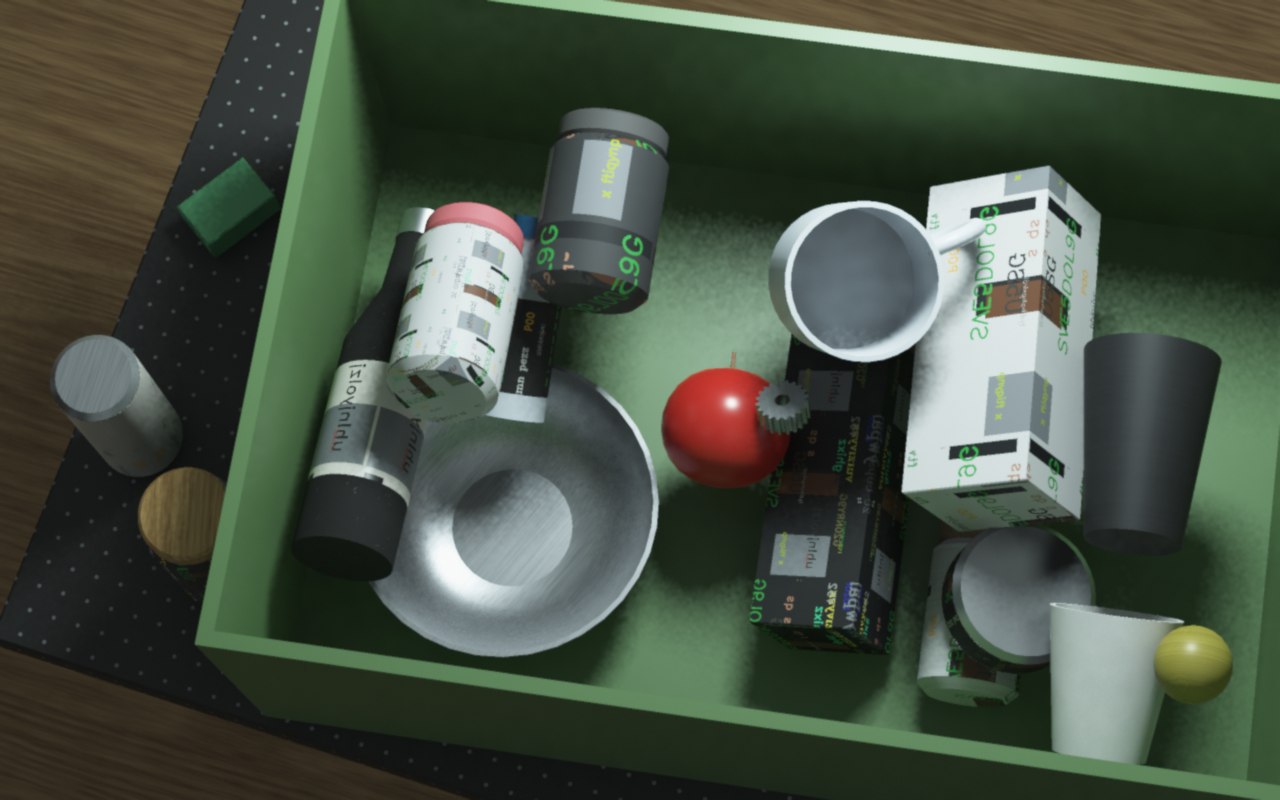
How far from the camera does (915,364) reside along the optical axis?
160.4cm

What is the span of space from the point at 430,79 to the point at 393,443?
0.810 ft

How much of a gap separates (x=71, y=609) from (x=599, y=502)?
334mm

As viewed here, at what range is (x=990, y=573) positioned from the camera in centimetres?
159.8

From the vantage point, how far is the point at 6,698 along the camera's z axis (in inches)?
92.55

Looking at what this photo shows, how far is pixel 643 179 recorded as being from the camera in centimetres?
160.1

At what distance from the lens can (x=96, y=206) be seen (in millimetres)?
2474

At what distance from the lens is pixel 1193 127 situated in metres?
1.602

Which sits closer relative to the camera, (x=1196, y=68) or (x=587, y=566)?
(x=587, y=566)

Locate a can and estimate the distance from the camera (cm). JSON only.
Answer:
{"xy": [1012, 594], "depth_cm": 159.6}

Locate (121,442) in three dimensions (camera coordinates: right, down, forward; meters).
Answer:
(-0.311, 0.025, 1.662)

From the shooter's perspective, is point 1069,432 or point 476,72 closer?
point 1069,432

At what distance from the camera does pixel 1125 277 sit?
1747mm

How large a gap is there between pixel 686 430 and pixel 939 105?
0.242 m

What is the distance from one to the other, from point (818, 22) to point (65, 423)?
2.485 feet

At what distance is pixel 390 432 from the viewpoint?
1607mm

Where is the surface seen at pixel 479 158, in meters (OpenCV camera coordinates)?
(-0.104, -0.156, 1.788)

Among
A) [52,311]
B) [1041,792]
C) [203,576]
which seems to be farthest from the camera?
[52,311]

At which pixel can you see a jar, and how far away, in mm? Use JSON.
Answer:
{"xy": [600, 212], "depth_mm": 1588}
